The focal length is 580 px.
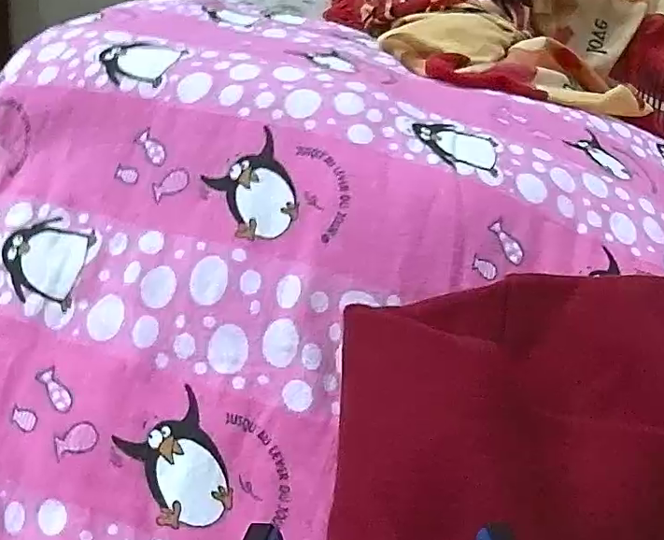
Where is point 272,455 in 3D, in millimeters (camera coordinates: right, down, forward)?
(-25, 75, 226)

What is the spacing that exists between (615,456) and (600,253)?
0.394 feet

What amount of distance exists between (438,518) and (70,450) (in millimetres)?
147

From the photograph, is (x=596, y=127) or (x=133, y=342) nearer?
(x=133, y=342)

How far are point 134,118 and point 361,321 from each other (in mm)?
178

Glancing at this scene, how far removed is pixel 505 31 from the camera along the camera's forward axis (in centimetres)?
48.4

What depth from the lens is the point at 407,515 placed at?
181 mm

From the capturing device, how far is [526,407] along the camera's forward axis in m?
0.226

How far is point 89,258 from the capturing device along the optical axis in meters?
0.265

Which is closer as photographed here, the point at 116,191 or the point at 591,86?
the point at 116,191

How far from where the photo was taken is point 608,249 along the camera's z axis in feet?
0.947

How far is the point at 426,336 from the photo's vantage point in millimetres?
221

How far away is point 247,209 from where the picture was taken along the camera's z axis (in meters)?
0.280

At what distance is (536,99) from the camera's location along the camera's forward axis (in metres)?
0.406

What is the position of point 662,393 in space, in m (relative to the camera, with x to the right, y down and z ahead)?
(0.151, 0.051, 0.227)

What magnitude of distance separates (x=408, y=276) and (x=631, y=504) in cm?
14.3

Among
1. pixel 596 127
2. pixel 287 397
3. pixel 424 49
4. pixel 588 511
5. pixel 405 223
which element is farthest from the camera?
pixel 424 49
